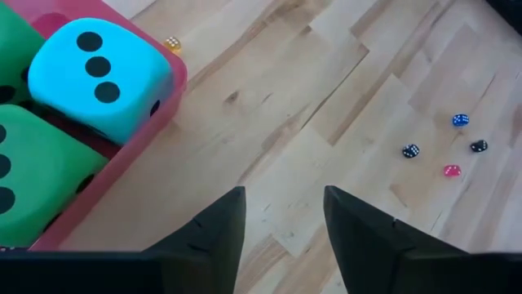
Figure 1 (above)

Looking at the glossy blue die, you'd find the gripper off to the right in this shot.
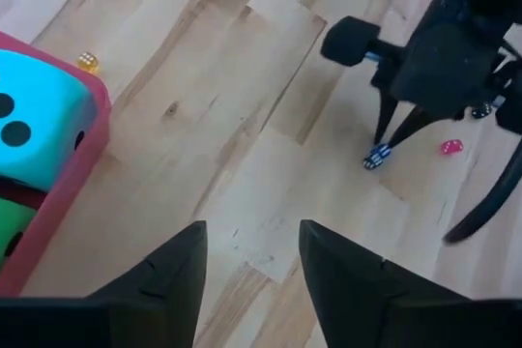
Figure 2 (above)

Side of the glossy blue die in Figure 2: left.
